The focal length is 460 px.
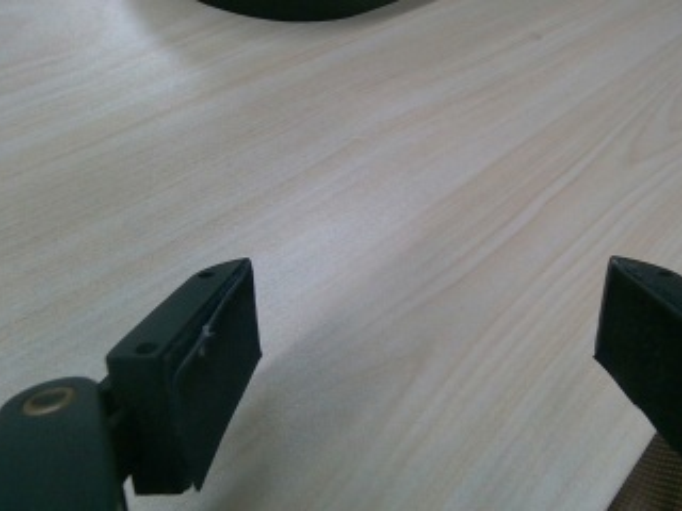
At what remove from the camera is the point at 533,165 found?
19.0cm

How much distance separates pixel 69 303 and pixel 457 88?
16.8 cm

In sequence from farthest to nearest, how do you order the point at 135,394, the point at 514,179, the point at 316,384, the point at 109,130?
the point at 514,179, the point at 109,130, the point at 316,384, the point at 135,394

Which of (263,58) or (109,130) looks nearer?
(109,130)

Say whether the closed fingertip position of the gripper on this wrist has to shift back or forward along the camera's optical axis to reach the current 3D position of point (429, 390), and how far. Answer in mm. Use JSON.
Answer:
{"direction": "forward", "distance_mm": 29}

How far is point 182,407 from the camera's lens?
70 millimetres

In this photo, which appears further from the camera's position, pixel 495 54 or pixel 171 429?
pixel 495 54

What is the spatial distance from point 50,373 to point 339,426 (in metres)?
0.078

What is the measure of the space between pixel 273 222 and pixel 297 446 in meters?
0.071

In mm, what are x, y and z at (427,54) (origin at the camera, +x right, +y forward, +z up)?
(40, 208, 92)

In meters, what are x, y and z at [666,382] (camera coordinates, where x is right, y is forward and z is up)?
(0.055, 0.072, -0.021)

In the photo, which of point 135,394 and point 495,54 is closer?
point 135,394

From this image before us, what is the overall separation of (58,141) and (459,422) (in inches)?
6.12

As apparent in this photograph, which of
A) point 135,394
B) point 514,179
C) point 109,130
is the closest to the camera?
point 135,394

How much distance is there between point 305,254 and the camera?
0.505 feet

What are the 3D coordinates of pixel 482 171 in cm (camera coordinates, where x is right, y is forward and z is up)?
(5.8, 18.3, 3.4)

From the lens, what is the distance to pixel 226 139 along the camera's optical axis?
0.554 feet

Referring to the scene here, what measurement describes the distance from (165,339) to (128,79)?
0.448 ft

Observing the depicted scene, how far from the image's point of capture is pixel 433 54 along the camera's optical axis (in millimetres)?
209

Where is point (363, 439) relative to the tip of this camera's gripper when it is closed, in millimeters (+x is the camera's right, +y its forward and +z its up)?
(-14, 19, -45)

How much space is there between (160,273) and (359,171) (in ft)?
0.251

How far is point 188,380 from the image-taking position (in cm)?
7.2

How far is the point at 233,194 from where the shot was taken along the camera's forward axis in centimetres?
15.9

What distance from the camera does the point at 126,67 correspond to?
17.5 centimetres

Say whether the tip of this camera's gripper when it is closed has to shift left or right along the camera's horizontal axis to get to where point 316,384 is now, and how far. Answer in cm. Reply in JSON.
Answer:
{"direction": "left", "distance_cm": 2.7}

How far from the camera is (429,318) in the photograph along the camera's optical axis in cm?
15.1

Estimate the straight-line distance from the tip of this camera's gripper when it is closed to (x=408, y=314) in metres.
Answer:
0.040
